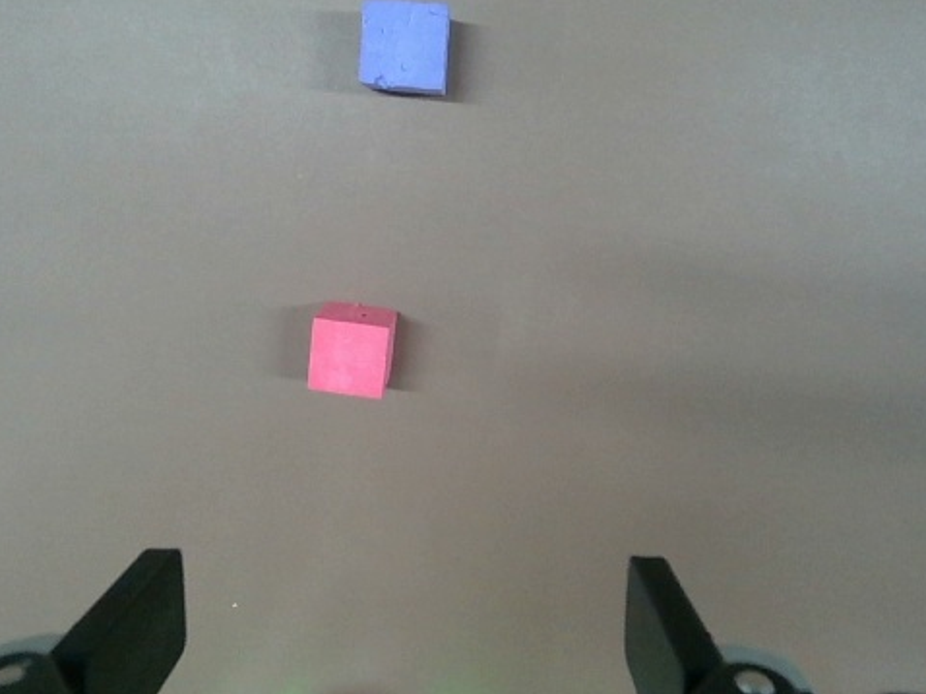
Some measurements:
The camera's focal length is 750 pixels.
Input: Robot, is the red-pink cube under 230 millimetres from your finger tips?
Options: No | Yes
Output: No
